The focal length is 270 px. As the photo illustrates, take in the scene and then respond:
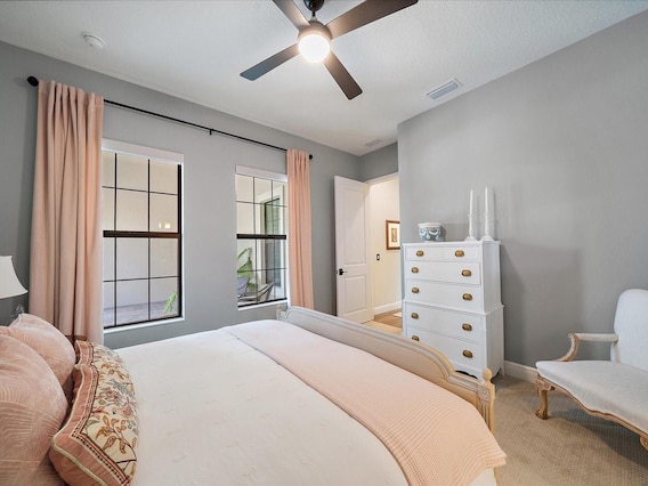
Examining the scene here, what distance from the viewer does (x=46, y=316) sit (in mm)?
2174

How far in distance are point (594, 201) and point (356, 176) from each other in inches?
123

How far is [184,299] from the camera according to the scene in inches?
114

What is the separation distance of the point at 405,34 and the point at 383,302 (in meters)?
4.16

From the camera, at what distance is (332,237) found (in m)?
4.21

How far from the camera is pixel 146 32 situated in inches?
82.5

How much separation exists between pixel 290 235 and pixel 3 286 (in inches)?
96.3

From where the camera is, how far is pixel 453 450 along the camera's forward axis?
0.87m

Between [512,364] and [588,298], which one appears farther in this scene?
[512,364]

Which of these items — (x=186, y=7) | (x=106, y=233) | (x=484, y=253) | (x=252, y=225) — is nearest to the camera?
(x=186, y=7)

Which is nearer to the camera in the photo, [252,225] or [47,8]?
[47,8]

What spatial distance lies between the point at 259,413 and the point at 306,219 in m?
2.94

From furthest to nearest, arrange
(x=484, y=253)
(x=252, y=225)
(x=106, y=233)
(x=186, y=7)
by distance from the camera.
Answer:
(x=252, y=225) > (x=106, y=233) > (x=484, y=253) > (x=186, y=7)

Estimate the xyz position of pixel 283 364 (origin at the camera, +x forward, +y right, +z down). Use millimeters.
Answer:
(1428, -204, 635)

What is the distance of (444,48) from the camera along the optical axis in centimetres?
217

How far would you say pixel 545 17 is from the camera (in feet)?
6.11

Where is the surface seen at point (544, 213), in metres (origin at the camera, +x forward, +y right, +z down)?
(2.26, 1.95, -0.25)

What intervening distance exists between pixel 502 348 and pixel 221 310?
292 centimetres

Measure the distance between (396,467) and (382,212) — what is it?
469 cm

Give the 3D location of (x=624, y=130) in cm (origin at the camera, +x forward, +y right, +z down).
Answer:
(187, 223, -83)

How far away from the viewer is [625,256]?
1869mm

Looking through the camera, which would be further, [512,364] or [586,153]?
[512,364]

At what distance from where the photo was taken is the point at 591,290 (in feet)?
6.62
